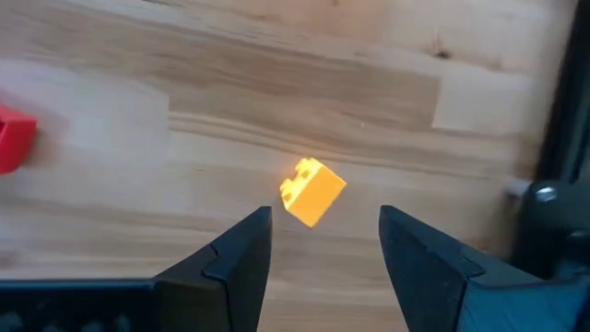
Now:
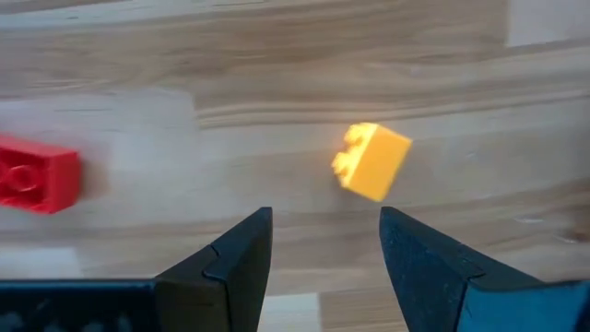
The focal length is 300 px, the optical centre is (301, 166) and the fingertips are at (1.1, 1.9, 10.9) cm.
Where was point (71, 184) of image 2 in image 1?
[19, 151]
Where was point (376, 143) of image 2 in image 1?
[319, 178]
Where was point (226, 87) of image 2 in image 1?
[202, 98]
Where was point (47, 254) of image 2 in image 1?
out of view
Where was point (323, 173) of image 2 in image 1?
[269, 193]
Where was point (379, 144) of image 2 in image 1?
[321, 179]
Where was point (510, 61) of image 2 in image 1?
[432, 137]
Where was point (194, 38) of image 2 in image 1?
[184, 49]
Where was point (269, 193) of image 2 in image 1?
[219, 201]
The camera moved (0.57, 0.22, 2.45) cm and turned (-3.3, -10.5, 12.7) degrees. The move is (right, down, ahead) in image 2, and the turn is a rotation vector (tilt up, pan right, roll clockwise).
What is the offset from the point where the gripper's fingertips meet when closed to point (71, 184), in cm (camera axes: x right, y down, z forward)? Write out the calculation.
Same point in image 1: (19, 151)
Lens distortion: small
Without the rotation = (19, 151) rotated by (3.3, 10.5, -12.7) degrees = (109, 185)
Parallax in x = 109 − 71 = 38 px
Pixels from centre = 109 − 301 = -192 px
Depth = (focal length × move right − pixels from centre × move ahead) / parallax = (300 × 0.57 − (-192) × 2.45) / 38 = (171 − (-470.4)) / 38 = 641.4 / 38 = 16.9 cm
Right of the camera ≈ -13.2 cm
Down from the camera ≈ 1.0 cm
From the fingertips = (right, down, depth) − fingertips = (-13.2, 1.0, 16.9) − (1.1, 1.9, 10.9) = (-14.3, -0.9, 6.0) cm
If I closed now, would that point be between the fingertips? no
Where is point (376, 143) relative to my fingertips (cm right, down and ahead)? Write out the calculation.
Same point in image 1: (319, 178)
Lens distortion: small
Without the rotation = (319, 178) rotated by (3.3, 10.5, -12.7) degrees = (375, 150)
Parallax in y = 150 − 143 = 7 px, too small to triangulate
Depth by eye ≈ 13.6 cm
Right of the camera = (x − centre x) × depth / focal length = (376 − 301) × 13.6 / 300 = 3.4 cm
Down from the camera = (y − centre y) × depth / focal length = (143 − 166) × 13.6 / 300 = -1.0 cm
From the fingertips = (right, down, depth) − fingertips = (3.4, -1.0, 13.6) − (1.1, 1.9, 10.9) = (2.3, -2.9, 2.7) cm
If I closed now, would that point be between the fingertips? no
